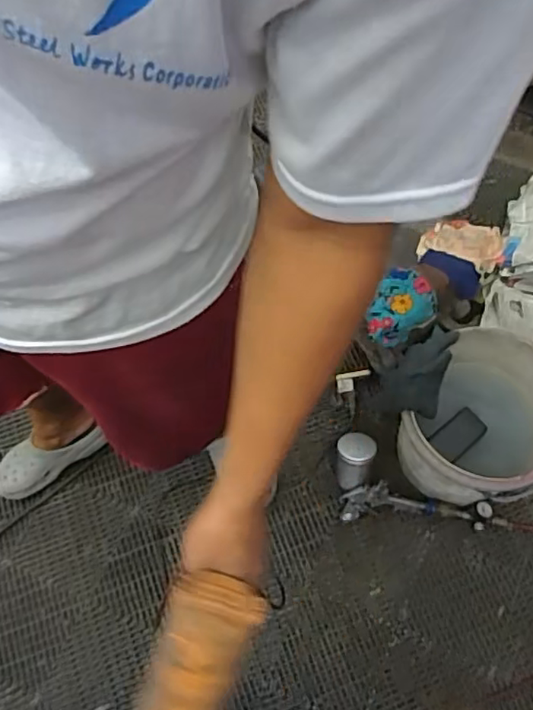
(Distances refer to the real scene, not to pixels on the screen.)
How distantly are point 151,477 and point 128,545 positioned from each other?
0.15m

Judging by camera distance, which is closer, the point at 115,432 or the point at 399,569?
the point at 115,432

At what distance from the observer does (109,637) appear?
3.830ft

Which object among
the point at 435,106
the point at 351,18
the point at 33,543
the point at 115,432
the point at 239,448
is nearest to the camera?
the point at 351,18

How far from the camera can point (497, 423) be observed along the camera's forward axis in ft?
3.53

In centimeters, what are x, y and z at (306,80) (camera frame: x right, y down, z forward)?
(1.7, -11.3, 25.5)

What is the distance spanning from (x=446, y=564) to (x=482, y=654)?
18.3cm

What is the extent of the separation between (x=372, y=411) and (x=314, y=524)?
0.929ft

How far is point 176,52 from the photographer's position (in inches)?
9.25

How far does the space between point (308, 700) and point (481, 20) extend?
3.832 feet

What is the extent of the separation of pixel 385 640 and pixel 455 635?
140 mm

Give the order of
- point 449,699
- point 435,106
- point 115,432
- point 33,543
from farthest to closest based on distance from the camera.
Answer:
point 33,543 → point 449,699 → point 115,432 → point 435,106

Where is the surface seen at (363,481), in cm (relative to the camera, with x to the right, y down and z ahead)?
(19.5, 25.6, 115.4)

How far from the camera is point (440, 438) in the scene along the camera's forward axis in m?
1.10

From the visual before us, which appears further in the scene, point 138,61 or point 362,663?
point 362,663

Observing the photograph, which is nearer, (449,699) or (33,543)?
(449,699)

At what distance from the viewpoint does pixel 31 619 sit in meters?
1.20

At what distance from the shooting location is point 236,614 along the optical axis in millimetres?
452

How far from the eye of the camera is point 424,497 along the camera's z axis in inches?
47.27

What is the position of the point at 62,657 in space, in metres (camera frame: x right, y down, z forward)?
(-0.408, 0.609, 1.163)

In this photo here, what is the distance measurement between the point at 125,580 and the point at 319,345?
1.01 metres

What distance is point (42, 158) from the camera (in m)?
0.30

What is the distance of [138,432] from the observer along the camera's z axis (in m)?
0.71
